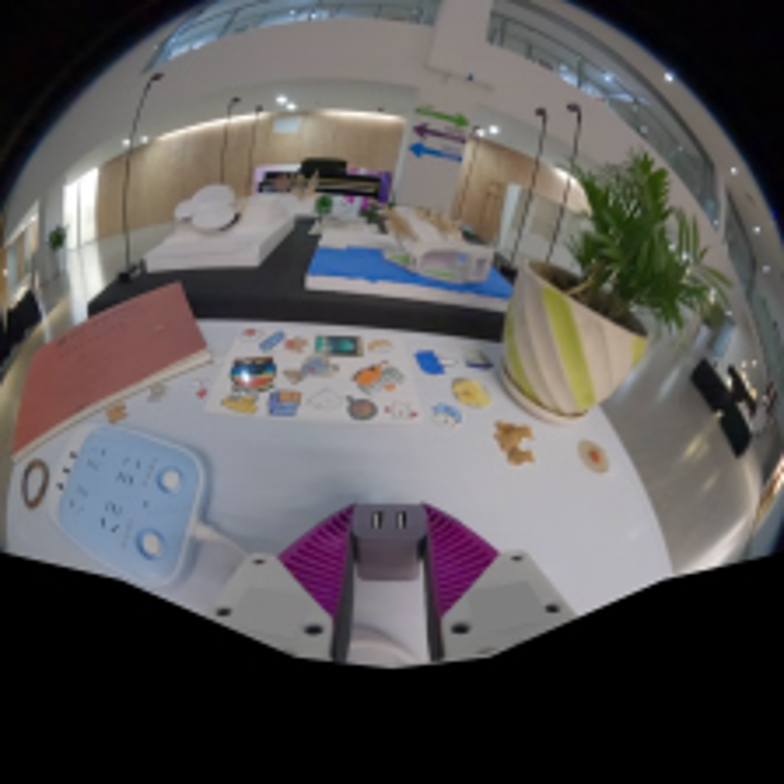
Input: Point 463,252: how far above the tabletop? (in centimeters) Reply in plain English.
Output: It's 7.6 cm up.
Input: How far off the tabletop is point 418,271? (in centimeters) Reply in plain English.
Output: Its height is 1.8 cm.
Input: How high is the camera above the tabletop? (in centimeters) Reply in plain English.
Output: The camera is at 21.6 cm.
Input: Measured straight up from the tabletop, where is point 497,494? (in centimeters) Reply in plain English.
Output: Its height is 0.0 cm.
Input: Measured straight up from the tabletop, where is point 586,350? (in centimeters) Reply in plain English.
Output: Its height is 11.6 cm.
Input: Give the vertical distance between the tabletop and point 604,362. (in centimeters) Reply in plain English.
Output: It's 11.3 cm up.
